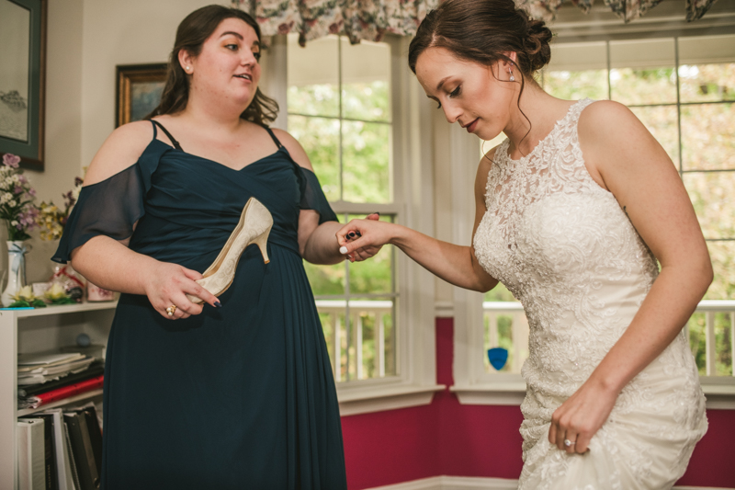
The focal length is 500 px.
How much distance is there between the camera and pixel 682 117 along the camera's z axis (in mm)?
2770

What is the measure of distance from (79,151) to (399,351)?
1.97 m

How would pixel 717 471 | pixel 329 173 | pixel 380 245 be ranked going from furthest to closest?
1. pixel 329 173
2. pixel 717 471
3. pixel 380 245

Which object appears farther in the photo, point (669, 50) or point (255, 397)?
point (669, 50)

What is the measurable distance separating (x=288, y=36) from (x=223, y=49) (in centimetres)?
143

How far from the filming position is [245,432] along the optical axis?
3.86ft

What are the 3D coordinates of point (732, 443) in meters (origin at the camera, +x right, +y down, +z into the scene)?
(1.85, 1.01, 2.56)

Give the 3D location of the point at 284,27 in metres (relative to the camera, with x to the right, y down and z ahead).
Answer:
(-0.38, -1.00, 2.33)

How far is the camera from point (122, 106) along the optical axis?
2.56m

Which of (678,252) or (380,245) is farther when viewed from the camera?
(380,245)

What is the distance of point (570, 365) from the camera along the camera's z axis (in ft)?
3.68

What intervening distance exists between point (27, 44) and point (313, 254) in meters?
1.69

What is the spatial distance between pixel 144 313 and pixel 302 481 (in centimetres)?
57

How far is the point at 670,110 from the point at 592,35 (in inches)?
23.6

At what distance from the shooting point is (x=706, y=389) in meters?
2.57

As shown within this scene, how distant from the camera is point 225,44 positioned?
4.56 feet

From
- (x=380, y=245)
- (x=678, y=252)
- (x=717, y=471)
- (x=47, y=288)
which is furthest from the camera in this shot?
(x=717, y=471)

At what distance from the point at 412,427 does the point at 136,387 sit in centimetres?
183

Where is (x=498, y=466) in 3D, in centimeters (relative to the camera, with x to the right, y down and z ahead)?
(71, 120, 273)

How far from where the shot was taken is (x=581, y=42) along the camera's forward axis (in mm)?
2783

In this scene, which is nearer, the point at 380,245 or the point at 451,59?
the point at 451,59

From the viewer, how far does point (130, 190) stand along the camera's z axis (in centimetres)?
122

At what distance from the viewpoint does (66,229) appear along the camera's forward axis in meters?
1.22
